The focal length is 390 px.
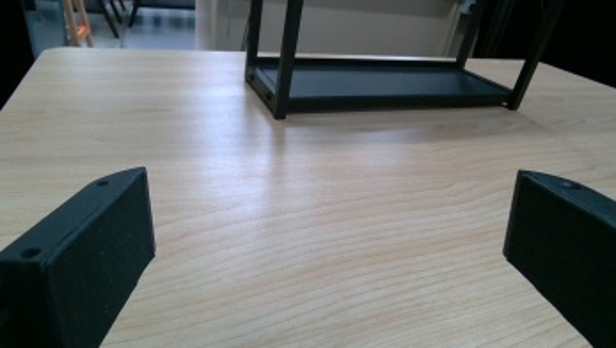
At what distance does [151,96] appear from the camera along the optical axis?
13.83 inches

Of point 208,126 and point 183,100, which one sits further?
point 183,100

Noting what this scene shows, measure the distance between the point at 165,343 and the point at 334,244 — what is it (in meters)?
0.099

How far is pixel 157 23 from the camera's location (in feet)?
10.942

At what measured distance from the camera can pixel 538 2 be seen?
1393mm

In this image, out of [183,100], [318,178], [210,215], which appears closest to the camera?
[210,215]

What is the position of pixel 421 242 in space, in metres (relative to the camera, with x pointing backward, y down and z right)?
(-0.227, 0.039, 0.065)

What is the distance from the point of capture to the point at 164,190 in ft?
0.775

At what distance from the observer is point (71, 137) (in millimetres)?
272

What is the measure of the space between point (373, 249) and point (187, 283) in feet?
0.329

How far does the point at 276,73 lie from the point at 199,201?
0.686ft

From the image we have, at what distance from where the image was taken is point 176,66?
43.5cm

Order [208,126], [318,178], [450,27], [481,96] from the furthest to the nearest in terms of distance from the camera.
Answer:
[450,27] → [481,96] → [208,126] → [318,178]

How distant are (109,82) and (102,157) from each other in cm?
14.6

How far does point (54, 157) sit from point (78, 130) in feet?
0.132

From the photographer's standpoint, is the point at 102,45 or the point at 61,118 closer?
the point at 61,118

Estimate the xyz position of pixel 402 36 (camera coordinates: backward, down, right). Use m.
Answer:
(-1.804, -0.647, 0.441)

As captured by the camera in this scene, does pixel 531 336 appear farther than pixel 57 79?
No

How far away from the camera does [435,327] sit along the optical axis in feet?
0.586

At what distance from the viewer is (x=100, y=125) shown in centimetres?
29.3

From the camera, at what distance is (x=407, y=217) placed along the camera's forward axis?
0.246 meters

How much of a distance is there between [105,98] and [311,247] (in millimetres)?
246

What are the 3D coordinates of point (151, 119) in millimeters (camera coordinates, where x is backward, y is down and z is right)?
(-312, -45, -129)
